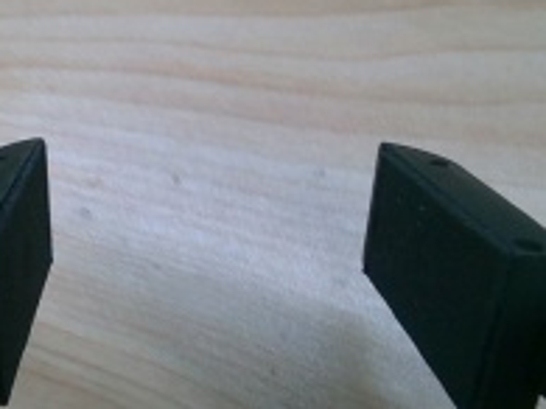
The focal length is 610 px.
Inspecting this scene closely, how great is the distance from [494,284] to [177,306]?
0.227 ft

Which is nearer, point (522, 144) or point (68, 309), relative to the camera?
point (68, 309)

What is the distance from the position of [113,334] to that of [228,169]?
0.152 feet

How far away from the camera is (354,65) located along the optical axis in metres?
0.160

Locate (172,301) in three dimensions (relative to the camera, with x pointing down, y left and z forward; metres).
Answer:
(0.021, 0.022, 0.130)

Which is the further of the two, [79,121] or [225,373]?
[79,121]

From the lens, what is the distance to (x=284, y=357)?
0.125m

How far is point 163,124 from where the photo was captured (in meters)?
0.150

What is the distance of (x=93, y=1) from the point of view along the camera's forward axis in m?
0.170

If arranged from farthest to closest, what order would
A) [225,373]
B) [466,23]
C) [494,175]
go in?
1. [466,23]
2. [494,175]
3. [225,373]

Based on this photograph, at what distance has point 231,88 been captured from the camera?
15.6cm

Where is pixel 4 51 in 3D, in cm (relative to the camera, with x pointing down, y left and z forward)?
(-4.3, 7.6, 16.1)

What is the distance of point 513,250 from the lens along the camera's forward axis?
0.077 m

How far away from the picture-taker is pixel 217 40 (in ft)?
0.537

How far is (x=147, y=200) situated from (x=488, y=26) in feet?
0.325

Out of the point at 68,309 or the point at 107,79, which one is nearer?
the point at 68,309

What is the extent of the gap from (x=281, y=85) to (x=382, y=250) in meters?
0.067

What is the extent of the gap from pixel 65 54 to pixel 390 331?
10.9 cm

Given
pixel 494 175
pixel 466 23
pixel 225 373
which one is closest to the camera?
pixel 225 373

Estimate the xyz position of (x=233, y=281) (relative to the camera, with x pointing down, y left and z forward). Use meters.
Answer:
(0.016, 0.009, 0.132)

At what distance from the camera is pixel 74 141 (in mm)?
147

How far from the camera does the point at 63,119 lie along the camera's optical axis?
0.495 feet

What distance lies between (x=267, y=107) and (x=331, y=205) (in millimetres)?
31
